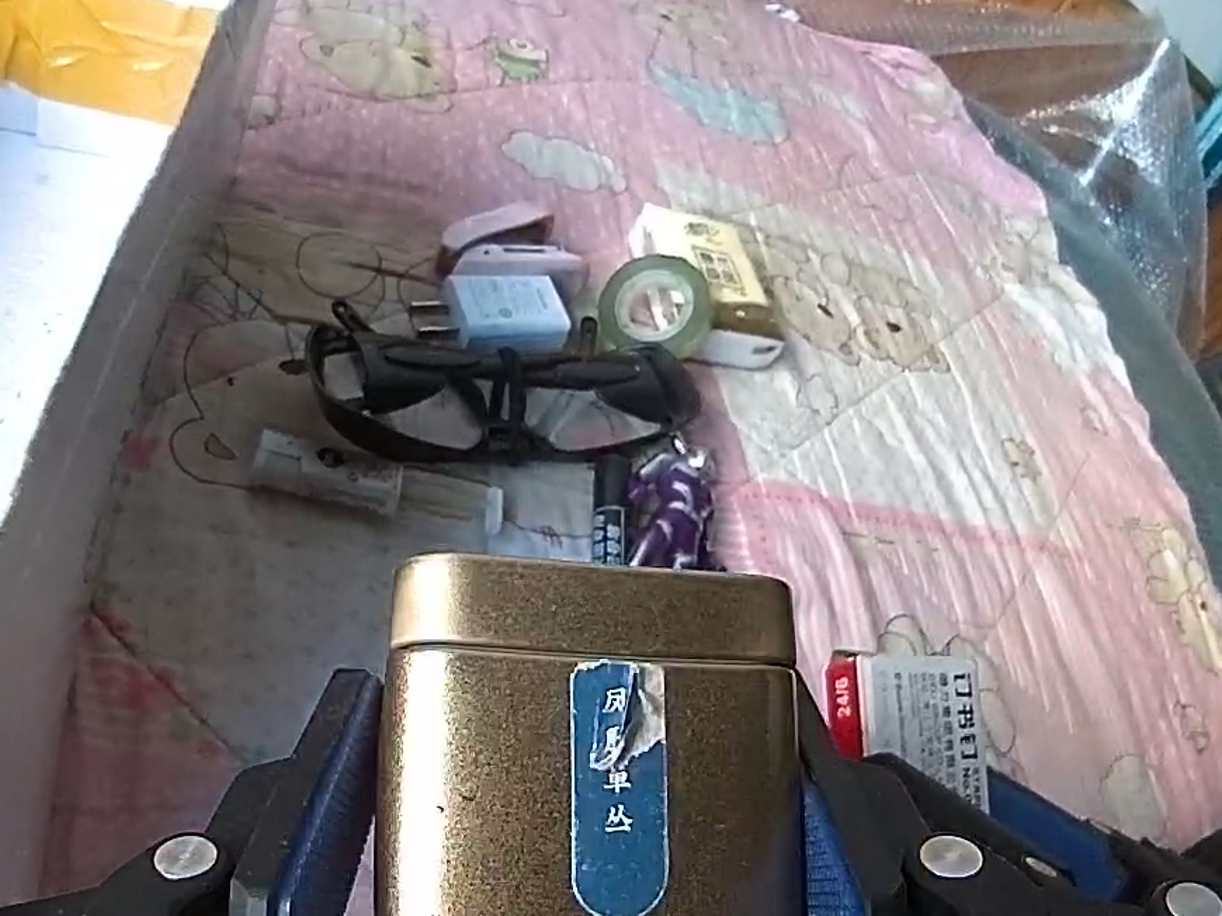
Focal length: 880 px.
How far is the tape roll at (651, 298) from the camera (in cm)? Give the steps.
Actual size ≈ 4.7 cm
Opposite edges: (597, 296), (714, 312)
Apparent size = √((714 - 597)² + (312 - 296)²) = 118 px
Distance from the camera = focal length · actual size / apparent size = 880 · 4.7 / 118 = 35.1 cm
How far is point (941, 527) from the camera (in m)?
0.374
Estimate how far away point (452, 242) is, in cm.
31.9
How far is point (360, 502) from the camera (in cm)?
26.0
